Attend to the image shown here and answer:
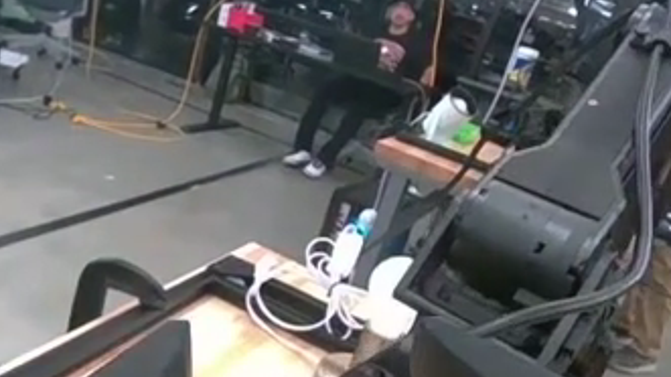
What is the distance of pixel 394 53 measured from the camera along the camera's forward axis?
13.294ft

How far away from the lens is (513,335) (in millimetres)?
300

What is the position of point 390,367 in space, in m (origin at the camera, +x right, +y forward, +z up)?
(0.022, 0.274, -0.075)

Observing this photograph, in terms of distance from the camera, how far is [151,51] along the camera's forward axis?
5202 millimetres

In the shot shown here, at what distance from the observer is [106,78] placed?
5567 millimetres

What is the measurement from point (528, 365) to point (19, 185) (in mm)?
3479

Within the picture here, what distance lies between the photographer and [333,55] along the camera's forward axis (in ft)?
14.036

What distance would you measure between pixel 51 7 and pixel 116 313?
469.8 centimetres

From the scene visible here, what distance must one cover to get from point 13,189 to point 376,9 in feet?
8.823

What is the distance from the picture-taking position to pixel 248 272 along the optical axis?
0.811 meters

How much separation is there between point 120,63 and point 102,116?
0.798 metres

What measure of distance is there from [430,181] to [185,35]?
3607mm

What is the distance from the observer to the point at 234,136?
514.4 centimetres

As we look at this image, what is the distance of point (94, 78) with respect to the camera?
5476 mm

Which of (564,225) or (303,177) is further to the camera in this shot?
(303,177)

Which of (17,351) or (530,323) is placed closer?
(530,323)

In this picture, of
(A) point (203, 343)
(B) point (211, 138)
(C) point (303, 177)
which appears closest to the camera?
(A) point (203, 343)

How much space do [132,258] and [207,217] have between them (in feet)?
2.395

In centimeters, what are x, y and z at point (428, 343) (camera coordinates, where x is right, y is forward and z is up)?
(1.4, 10.0, -2.4)

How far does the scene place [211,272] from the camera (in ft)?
2.583

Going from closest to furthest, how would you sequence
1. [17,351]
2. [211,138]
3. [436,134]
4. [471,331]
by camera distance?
[471,331] → [17,351] → [436,134] → [211,138]

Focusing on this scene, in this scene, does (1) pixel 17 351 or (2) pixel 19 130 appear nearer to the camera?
(1) pixel 17 351

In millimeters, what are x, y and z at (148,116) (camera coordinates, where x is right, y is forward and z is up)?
(-1455, 5005, 559)
